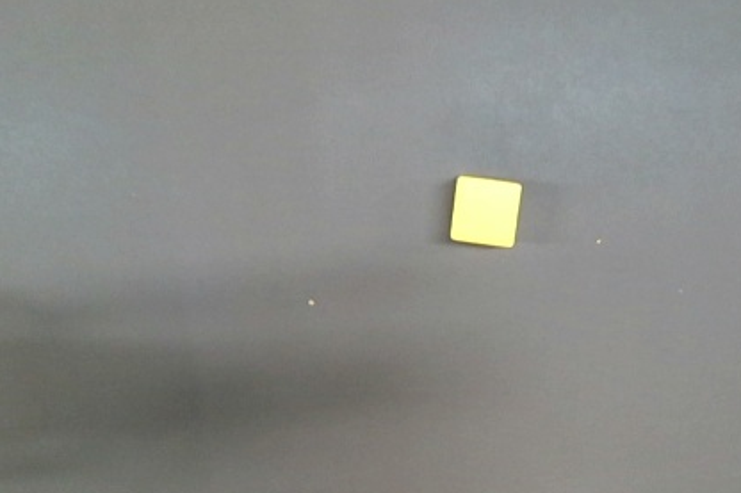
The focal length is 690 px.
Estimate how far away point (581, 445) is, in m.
0.593
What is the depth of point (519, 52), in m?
0.540
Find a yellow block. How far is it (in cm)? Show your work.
Location: (485, 205)
Opposite edges: (481, 245), (490, 178)
Apparent size = sqrt((490 - 481)^2 + (245 - 178)^2) = 68 px
Actual size ≈ 5.3 cm
Distance from the camera = focal length * actual size / apparent size = 690 * 5.3 / 68 = 53.8 cm
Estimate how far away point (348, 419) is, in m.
0.591
